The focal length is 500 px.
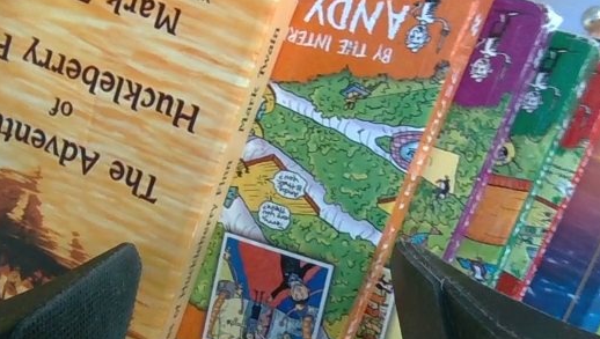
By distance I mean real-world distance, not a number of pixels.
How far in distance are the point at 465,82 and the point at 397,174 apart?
4.0 cm

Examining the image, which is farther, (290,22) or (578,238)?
(578,238)

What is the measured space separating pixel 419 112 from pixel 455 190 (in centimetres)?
3.2

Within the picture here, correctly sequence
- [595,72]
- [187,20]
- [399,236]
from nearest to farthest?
[187,20]
[399,236]
[595,72]

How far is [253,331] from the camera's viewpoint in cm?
16.0

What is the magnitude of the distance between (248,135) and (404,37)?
0.06 metres

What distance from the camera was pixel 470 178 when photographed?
159 mm

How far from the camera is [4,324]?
82mm

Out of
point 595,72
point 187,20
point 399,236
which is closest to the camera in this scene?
point 187,20

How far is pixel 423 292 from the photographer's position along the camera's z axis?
0.385ft

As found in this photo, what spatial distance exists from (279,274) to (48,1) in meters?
0.11

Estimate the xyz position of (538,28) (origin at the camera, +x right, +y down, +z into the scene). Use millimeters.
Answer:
(71, -42, 153)

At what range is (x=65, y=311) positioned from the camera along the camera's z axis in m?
0.10

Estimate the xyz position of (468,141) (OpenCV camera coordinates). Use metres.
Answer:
(0.053, -0.009, 0.160)

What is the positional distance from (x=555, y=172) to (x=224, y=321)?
133 mm

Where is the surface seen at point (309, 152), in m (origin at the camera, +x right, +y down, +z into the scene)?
(0.003, -0.005, 0.154)

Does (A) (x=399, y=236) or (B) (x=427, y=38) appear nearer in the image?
(B) (x=427, y=38)

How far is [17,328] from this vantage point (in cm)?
8.1

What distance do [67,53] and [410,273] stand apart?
0.12 meters

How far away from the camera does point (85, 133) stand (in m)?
0.15

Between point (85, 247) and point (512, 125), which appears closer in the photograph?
point (85, 247)

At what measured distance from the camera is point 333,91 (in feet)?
0.50

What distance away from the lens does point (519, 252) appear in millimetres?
193
